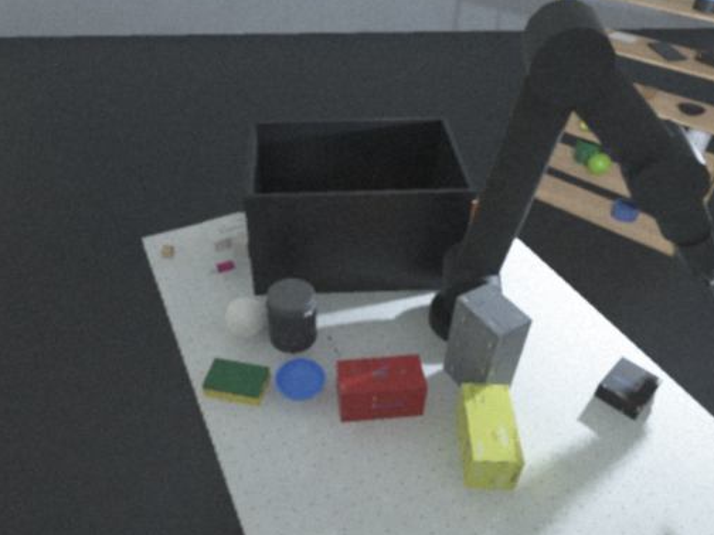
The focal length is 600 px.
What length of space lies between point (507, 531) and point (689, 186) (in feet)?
1.673

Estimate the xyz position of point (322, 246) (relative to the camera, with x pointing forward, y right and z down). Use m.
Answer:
(1.040, -0.061, -0.036)

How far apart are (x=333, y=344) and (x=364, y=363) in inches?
5.04

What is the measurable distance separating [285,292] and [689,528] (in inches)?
25.58

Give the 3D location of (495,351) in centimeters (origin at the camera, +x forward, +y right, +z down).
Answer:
(84.7, 19.3, 11.8)

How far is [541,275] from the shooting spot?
117.5cm

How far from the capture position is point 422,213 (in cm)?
101.1

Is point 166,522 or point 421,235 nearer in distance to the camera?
point 421,235

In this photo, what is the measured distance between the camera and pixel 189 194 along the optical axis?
2.475m

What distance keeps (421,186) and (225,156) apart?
164.9 centimetres

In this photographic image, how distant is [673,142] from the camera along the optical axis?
0.804 m

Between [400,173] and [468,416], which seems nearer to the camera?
[468,416]

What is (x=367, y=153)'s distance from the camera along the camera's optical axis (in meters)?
1.214

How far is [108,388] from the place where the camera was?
1.713 meters

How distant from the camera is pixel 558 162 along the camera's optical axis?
2.430 m

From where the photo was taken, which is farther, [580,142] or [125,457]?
[580,142]

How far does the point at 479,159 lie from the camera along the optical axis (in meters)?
2.757

